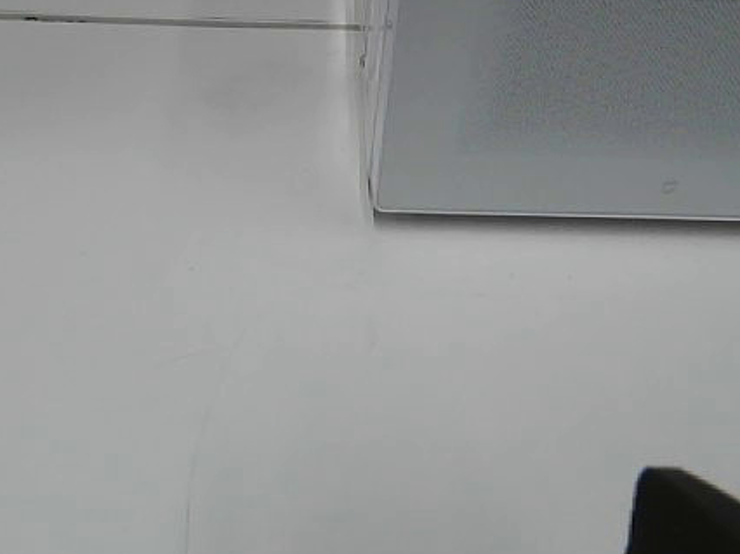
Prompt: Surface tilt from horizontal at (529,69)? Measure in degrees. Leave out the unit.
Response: 89

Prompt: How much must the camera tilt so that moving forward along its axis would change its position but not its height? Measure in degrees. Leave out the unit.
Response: 45

